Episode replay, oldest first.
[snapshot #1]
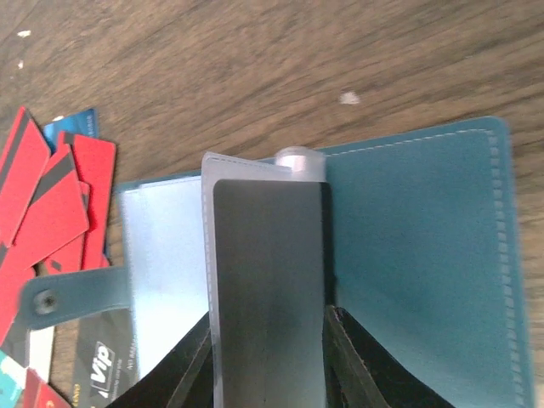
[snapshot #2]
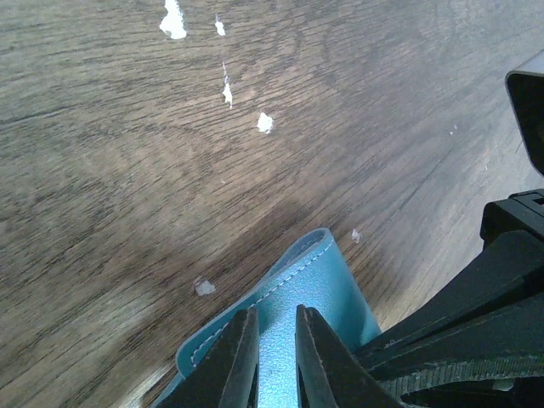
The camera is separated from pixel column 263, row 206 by 4.8 inches.
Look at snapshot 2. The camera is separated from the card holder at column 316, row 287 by 4.5 inches.
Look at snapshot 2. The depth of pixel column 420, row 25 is 8.0 inches.
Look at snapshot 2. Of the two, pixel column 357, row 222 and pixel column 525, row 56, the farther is pixel column 525, row 56.
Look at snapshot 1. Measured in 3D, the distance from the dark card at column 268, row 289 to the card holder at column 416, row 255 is 2.1 inches.
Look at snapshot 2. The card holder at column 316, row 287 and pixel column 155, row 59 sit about 3.6 inches from each other.
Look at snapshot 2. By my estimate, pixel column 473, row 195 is 9.2 inches from the camera.
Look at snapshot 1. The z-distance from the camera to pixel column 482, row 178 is 3.9 inches.
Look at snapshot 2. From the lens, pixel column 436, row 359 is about 3.8 inches away.
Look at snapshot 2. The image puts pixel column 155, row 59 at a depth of 4.0 inches.
